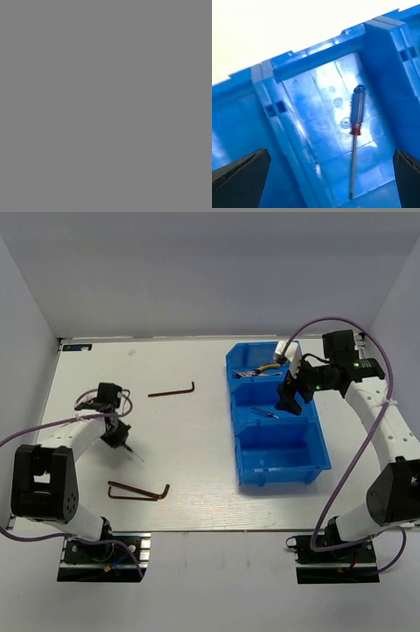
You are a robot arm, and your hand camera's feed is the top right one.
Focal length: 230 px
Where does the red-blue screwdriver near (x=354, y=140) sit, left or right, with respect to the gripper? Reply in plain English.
Relative to the end effector, the red-blue screwdriver near (x=354, y=140) falls on the right.
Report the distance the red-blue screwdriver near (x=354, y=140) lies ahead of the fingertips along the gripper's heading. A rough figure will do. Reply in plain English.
Moving straight along its axis, the tool tip reaches the level of the red-blue screwdriver near (x=354, y=140) after 5 inches.
